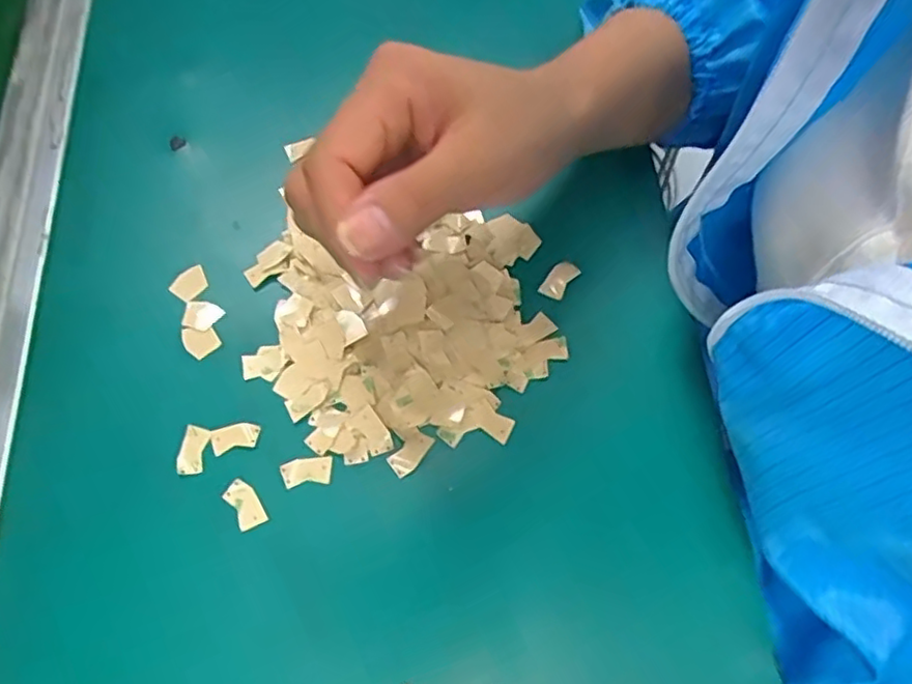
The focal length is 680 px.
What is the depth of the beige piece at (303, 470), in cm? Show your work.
Edges: (280, 473), (332, 467)
Real span ≈ 2.2 cm
Apparent span = √((332 − 280)² + (473 − 467)²) = 52 px
Distance from the camera = focal length × real span / apparent span = 680 × 2.2 / 52 = 28.8 cm
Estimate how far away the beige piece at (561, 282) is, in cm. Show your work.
Edges: (572, 263), (546, 297)
Real span ≈ 2.0 cm
Apparent span = √((572 − 546)² + (297 − 263)²) = 43 px
Distance from the camera = focal length × real span / apparent span = 680 × 2.0 / 43 = 31.6 cm
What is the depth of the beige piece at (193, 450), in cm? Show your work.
Edges: (197, 426), (186, 476)
Real span ≈ 2.1 cm
Apparent span = √((197 − 186)² + (476 − 426)²) = 51 px
Distance from the camera = focal length × real span / apparent span = 680 × 2.1 / 51 = 28.0 cm
